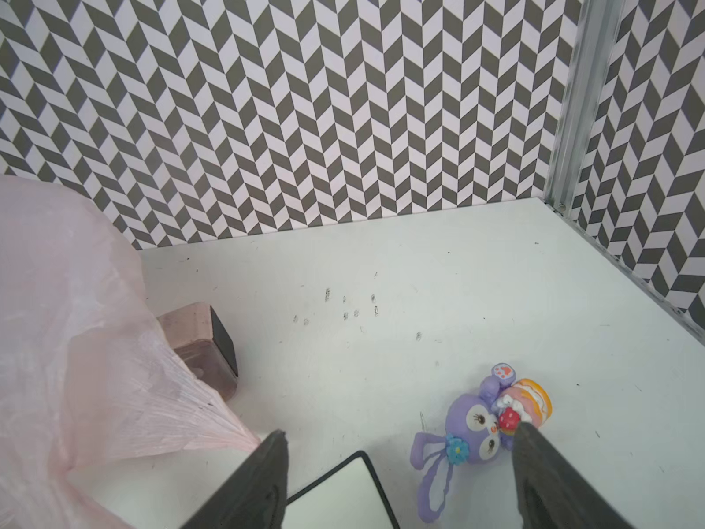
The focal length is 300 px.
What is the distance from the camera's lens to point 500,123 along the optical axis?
1.336ft

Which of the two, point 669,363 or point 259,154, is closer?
point 669,363

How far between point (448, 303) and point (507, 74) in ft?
1.001

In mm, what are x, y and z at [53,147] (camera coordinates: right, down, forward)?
(-392, -145, 422)

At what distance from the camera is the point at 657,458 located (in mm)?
158

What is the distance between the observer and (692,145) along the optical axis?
24.9cm

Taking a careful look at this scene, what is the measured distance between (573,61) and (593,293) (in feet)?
0.935

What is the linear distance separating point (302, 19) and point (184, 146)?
219 mm

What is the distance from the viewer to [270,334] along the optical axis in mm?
291

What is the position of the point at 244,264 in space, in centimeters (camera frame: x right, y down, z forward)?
(-13.6, 0.0, 38.7)

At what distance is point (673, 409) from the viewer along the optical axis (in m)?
0.177

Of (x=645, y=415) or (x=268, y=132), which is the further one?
(x=268, y=132)

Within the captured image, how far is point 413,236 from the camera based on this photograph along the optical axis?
0.387 metres

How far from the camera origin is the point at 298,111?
1.313 ft

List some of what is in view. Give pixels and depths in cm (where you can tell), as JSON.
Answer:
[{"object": "brownish block", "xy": [207, 348], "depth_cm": 21.0}, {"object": "pink plastic bag", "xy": [52, 343]}]

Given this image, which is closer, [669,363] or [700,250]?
[669,363]

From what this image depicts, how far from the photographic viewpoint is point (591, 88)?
0.342m

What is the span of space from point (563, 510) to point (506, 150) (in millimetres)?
458
